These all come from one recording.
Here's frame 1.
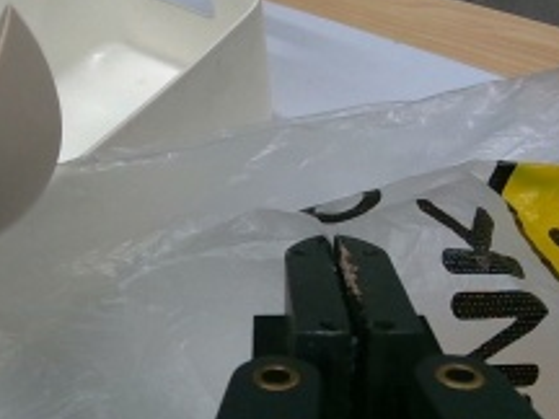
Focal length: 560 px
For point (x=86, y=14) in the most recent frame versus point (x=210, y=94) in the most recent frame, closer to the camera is point (x=210, y=94) in the most recent frame.
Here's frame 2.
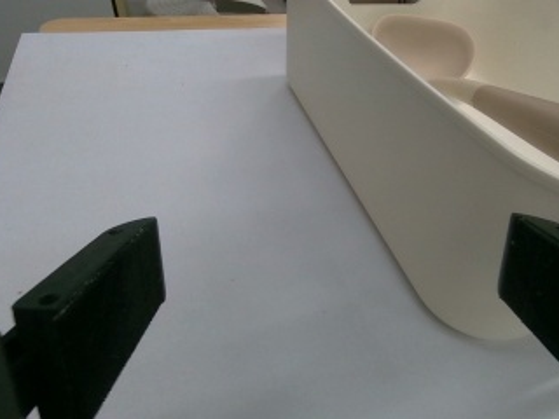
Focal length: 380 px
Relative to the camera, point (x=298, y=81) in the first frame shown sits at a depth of 39 centimeters.
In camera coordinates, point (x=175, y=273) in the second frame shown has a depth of 18 centimeters.
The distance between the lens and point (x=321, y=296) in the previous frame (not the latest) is 8 centimeters.
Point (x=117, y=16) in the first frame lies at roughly 42 centimeters from the camera.
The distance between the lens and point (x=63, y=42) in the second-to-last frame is 43 centimeters.
